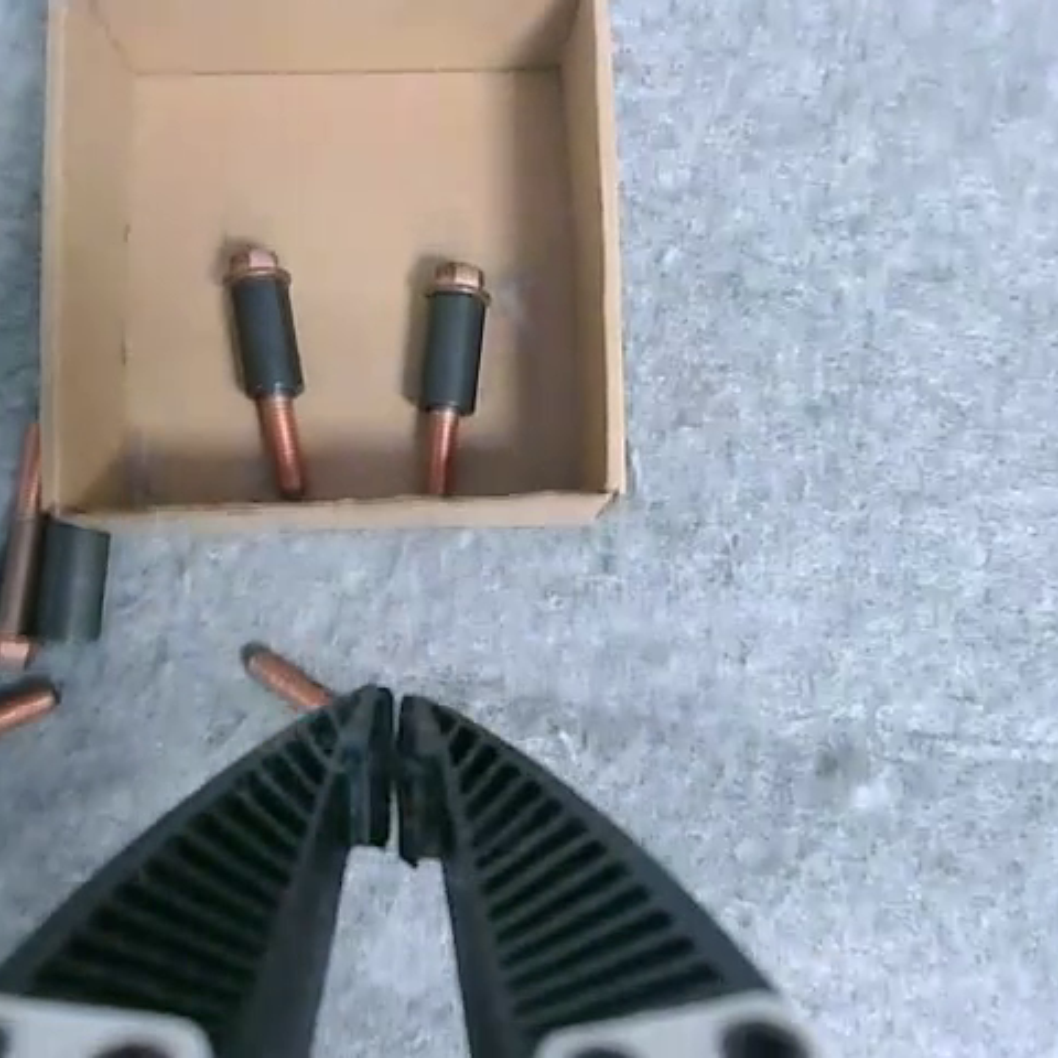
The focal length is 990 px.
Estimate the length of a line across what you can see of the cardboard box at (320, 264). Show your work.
Physical size ≈ 15.2 cm
Edges: (42, 264), (618, 264)
Size in the image = 618 − 42 = 576 px
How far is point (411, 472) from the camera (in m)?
0.309
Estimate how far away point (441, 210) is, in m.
0.319
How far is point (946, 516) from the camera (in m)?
0.313
